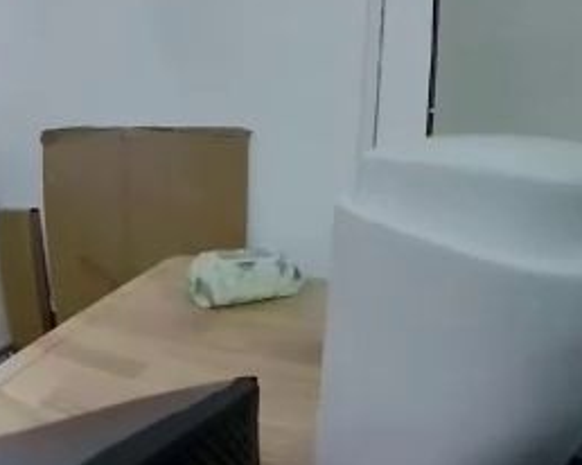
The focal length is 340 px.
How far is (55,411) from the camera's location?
0.918 feet

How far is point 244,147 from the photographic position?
71.9 centimetres

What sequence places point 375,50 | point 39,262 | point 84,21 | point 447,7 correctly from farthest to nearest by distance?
point 39,262 → point 84,21 → point 447,7 → point 375,50

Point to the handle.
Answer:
(481, 391)

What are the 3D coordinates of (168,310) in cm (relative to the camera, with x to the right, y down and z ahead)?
(-18.1, 11.4, 49.0)

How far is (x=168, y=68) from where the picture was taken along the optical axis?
2.376 ft

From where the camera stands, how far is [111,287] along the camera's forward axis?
2.837 feet

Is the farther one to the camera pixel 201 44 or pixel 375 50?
pixel 201 44

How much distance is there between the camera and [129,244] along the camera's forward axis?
0.828 meters

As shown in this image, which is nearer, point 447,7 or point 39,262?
point 447,7

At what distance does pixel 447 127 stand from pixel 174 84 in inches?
25.55

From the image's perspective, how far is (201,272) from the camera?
1.621 feet

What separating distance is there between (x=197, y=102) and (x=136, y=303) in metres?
0.455

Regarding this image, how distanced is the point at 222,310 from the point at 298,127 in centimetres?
39.5

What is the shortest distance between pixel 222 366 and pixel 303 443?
13.7cm

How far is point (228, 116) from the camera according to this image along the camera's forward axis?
0.713 metres

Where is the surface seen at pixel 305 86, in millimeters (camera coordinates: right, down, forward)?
(26, -295, 655)

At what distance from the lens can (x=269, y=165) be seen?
0.716 metres
